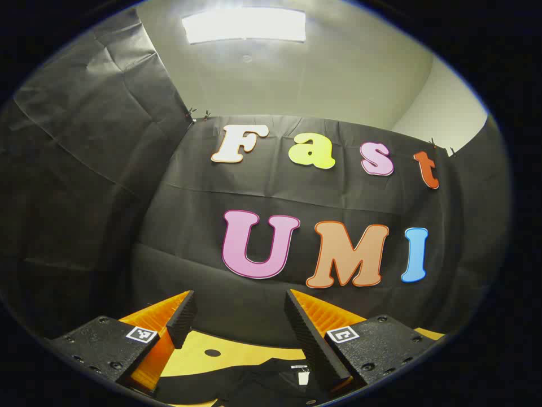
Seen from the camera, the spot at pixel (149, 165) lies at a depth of 68 cm.
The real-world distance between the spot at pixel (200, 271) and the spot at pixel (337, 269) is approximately 52 cm.
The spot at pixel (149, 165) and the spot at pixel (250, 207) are 52 cm apart.
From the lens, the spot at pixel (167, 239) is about 63 cm away.
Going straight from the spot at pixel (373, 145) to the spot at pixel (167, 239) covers 106 cm.
